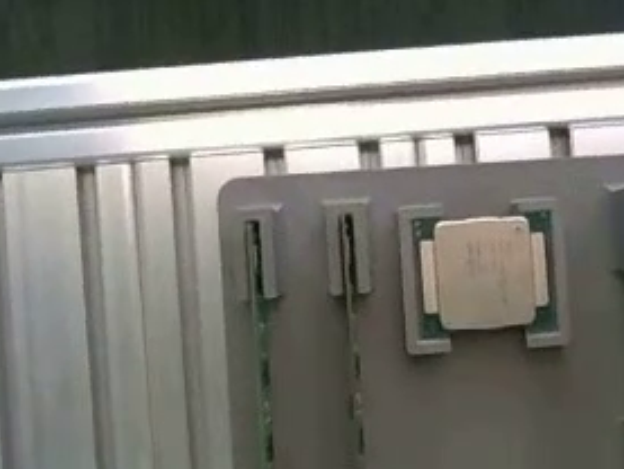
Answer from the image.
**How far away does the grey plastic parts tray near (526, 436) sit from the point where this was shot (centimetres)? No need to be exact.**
36 cm.

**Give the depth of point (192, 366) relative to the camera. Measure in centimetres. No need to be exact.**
37 cm.

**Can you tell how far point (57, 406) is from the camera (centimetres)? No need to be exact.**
37 cm.

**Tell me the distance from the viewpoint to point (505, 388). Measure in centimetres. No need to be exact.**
36 cm.

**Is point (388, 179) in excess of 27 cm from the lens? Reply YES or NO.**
YES.

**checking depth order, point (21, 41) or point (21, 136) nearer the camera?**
Point (21, 136).

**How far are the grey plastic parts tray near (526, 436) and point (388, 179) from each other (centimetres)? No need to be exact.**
12 cm.

